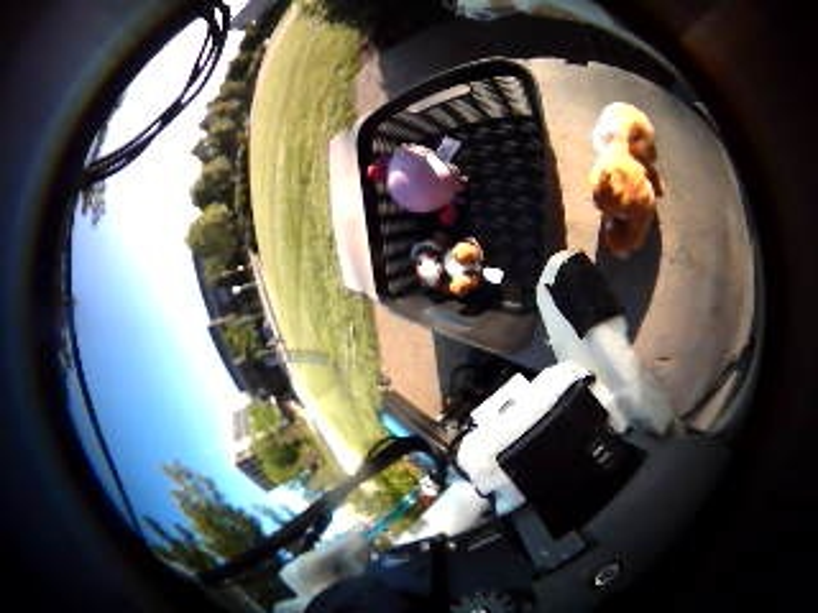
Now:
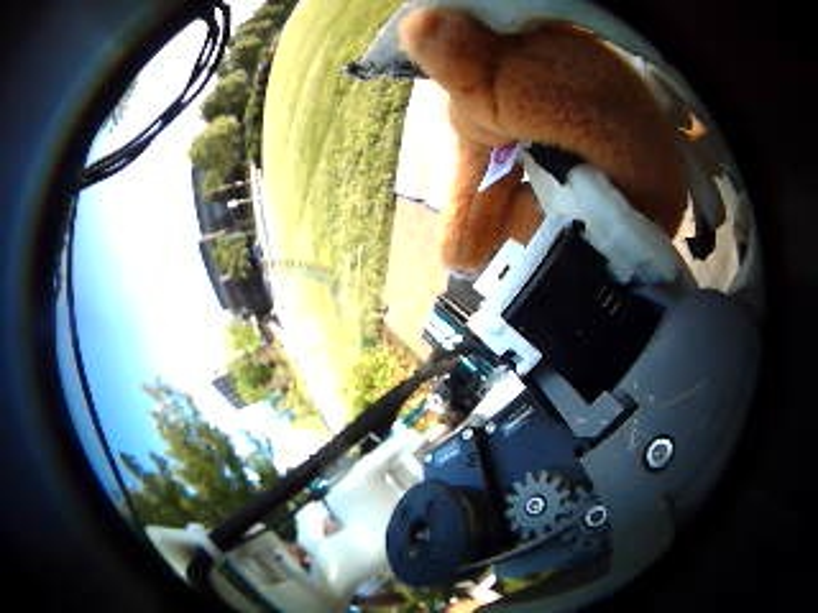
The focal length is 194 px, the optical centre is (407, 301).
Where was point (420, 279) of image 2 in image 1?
[410, 350]
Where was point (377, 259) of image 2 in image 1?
[368, 336]
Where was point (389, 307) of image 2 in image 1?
[391, 380]
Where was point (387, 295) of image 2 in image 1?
[385, 368]
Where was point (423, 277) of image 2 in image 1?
[411, 347]
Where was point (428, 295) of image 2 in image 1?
[421, 363]
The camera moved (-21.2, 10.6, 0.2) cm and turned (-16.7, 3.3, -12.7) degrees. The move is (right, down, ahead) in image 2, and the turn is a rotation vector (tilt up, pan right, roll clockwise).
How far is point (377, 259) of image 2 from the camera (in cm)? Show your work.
Same point in image 1: (368, 336)
Lens distortion: small
Corrected for the turn = (368, 336) rotated by (16.7, -3.3, 12.7) degrees = (356, 269)
Parallax in x = 356 − 377 = -21 px
Pixels from centre = 356 − 407 = -51 px
Depth = (focal length × move right − pixels from centre × move ahead) ÷ parallax = (194 × (-21.2) − (-51) × 0.2) ÷ (-21) = (-4112.8 − (-10.2)) ÷ (-21) = -4102.6 ÷ (-21) = 195.4 cm
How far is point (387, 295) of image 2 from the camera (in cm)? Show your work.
Same point in image 1: (385, 368)
Lens distortion: small
Corrected for the turn = (385, 368) rotated by (16.7, -3.3, 12.7) degrees = (367, 302)
Parallax in x = 367 − 387 = -20 px
Pixels from centre = 367 − 407 = -40 px
Depth = (focal length × move right − pixels from centre × move ahead) ÷ parallax = (194 × (-21.2) − (-40) × 0.2) ÷ (-20) = (-4112.8 − (-8)) ÷ (-20) = -4104.8 ÷ (-20) = 205.2 cm
